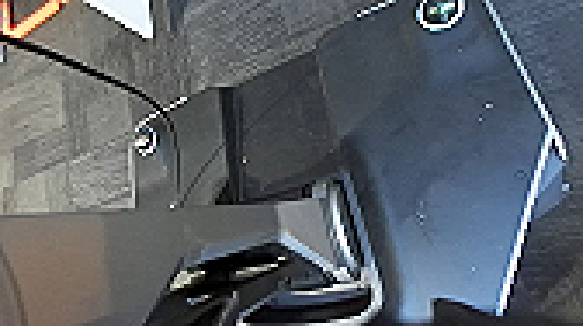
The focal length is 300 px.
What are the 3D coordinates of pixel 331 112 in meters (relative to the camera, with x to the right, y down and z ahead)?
(0.072, -0.079, 0.450)

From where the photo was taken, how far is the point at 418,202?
374 millimetres

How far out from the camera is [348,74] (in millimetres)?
450

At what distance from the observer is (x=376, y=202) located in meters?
0.394

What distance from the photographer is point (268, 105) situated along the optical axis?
547 mm

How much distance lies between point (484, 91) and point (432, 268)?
0.223 m

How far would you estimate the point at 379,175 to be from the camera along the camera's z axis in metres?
0.400

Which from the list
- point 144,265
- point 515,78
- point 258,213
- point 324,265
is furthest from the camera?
point 515,78

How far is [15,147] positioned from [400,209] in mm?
1182

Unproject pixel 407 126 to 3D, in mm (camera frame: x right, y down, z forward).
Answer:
(164, -51, 398)

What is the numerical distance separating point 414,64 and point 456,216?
0.680 ft

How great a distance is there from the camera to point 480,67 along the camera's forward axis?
0.375 m

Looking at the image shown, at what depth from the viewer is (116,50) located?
2.700 feet

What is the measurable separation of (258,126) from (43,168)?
2.486 ft

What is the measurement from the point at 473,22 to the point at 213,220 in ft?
1.358

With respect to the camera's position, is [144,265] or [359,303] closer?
[144,265]

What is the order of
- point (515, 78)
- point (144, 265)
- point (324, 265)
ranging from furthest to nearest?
1. point (515, 78)
2. point (324, 265)
3. point (144, 265)

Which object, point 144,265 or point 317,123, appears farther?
point 317,123

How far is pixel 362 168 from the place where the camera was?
412 mm

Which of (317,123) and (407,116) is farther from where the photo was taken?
(317,123)

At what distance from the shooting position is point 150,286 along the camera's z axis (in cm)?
13.4

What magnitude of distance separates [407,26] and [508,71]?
0.464 ft

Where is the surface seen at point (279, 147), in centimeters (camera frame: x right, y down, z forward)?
(-0.6, -3.1, 50.8)
